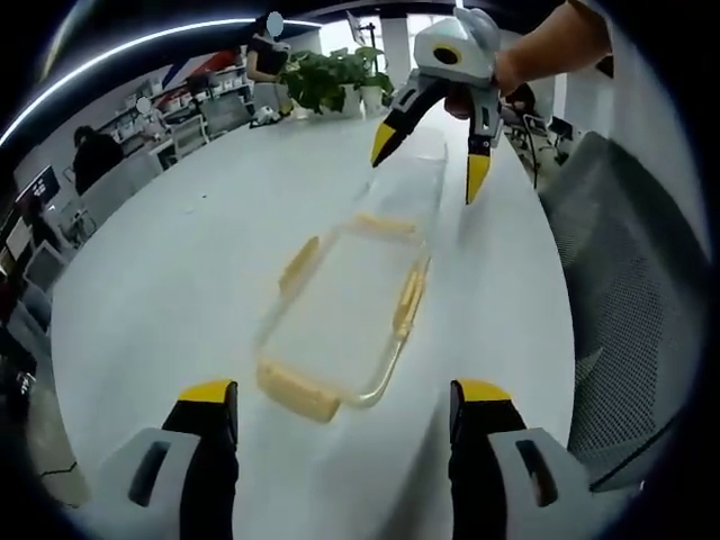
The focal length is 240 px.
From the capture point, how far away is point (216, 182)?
434 mm

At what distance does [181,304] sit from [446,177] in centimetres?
41.2

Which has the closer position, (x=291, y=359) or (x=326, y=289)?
(x=291, y=359)

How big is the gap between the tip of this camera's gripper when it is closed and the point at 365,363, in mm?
44

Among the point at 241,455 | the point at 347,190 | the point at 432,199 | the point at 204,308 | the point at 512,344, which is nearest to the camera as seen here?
the point at 241,455

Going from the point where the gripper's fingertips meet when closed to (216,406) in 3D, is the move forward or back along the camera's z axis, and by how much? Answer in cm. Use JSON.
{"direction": "back", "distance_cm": 4.9}

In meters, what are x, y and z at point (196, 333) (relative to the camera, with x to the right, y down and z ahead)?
(-0.154, 0.059, 0.189)

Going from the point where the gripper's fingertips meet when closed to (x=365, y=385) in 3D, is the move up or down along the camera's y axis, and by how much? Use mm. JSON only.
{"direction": "down", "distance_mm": 28}

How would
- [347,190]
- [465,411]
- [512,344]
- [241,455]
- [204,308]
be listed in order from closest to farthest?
[465,411] < [241,455] < [512,344] < [204,308] < [347,190]

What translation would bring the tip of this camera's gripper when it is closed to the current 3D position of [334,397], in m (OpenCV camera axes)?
(-0.011, 0.035, 0.023)

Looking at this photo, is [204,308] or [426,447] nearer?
[426,447]

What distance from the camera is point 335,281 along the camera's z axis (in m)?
0.218

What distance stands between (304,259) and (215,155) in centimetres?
70.1

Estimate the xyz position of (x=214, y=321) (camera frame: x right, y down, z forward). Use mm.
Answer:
(-135, 47, 198)

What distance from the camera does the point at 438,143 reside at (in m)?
0.464

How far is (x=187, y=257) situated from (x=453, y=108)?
39.9cm

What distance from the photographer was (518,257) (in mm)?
218

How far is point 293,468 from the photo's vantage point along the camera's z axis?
0.374 feet

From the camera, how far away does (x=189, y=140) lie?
1910mm

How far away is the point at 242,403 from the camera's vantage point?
0.146 m

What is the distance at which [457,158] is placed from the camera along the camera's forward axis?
0.402 metres

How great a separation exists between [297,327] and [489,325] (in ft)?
0.524

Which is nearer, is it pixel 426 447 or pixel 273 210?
pixel 426 447

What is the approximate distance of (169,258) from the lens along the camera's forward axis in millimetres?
275

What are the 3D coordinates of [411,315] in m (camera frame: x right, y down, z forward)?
(0.042, 0.032, 0.172)

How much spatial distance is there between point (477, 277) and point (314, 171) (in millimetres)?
321

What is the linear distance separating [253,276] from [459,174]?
0.348 m
